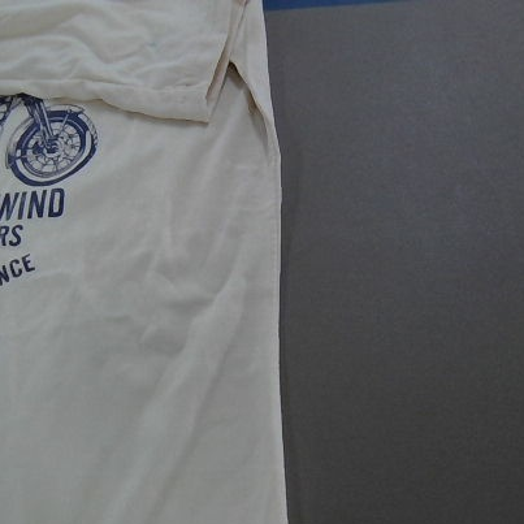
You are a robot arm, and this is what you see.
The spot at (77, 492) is 0 mm above the table.
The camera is 260 mm above the table.
